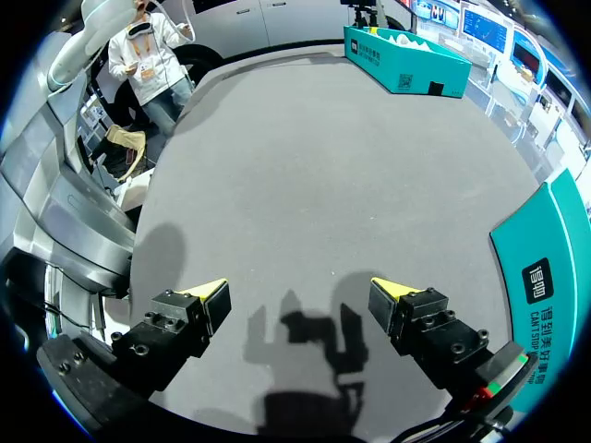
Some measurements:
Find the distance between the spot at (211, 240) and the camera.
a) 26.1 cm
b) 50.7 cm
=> a) 26.1 cm
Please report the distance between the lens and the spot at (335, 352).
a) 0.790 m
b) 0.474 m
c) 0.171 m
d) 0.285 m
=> c) 0.171 m
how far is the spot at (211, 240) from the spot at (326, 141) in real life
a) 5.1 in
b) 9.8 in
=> b) 9.8 in
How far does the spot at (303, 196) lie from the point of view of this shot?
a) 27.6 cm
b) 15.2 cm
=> a) 27.6 cm
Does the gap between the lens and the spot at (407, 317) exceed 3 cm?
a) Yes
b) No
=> a) Yes
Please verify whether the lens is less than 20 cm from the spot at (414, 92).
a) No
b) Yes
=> a) No
